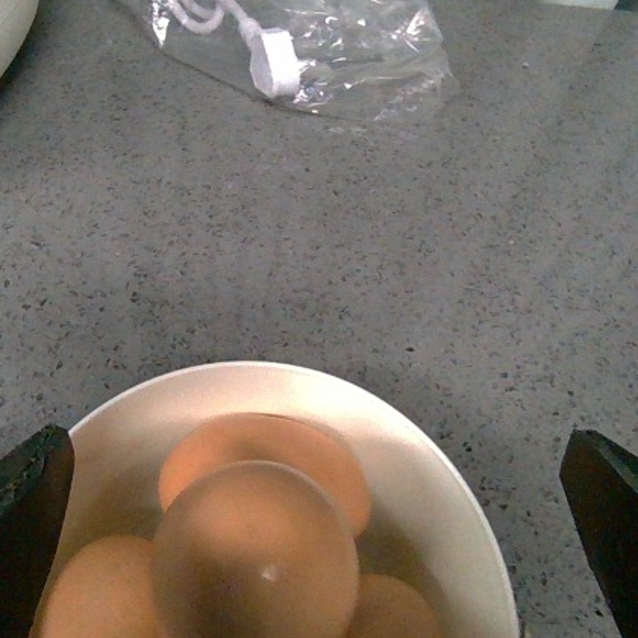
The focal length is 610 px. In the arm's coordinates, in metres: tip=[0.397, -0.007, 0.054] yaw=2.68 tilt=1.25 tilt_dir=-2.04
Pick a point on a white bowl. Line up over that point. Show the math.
White bowl: at (429, 537)
Spot straight below the gripper: (300, 487)
Error right in the image ≈ 0.036 m
Error up in the image ≈ 0.008 m (as if seen from straight overhead; perspective puts the point's pixel below the landing spot)
Image right, in the arm's axes = (cos(yaw), sin(yaw)) = (cos(2.68), sin(2.68)) = (-0.895, 0.445)
Image up, in the arm's axes = (-sin(yaw), cos(yaw)) = (-0.445, -0.895)
Move = error right × image right + error up × image up = 0.036 × (-0.895, 0.445) + 0.008 × (-0.445, -0.895) = (-0.036, 0.009) m
New position = tip + move = (0.397, -0.007) + (-0.036, 0.009) = (0.361, 0.002) m
Distance to move = √((-0.036)² + 0.009²) = 0.037 m
Lined up to begin with (within 0.02 m)? 0.037 ≥ 0.02, so no
